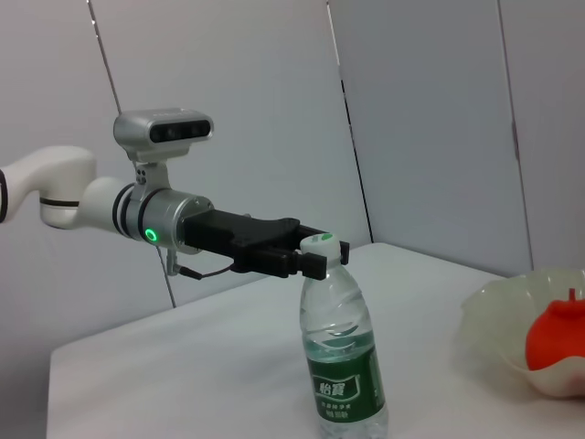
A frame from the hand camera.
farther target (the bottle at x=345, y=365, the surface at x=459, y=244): the surface at x=459, y=244
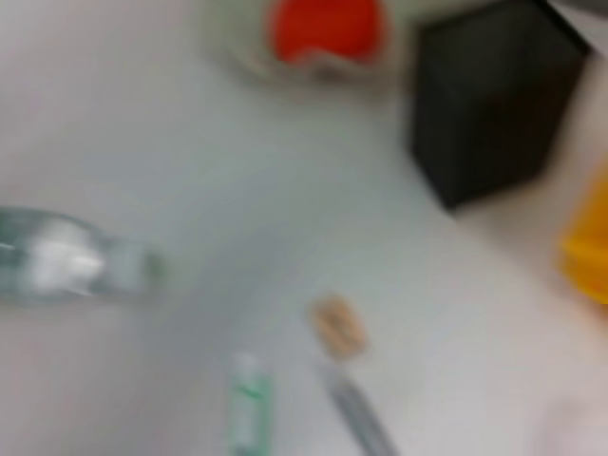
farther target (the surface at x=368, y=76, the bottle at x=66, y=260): the surface at x=368, y=76
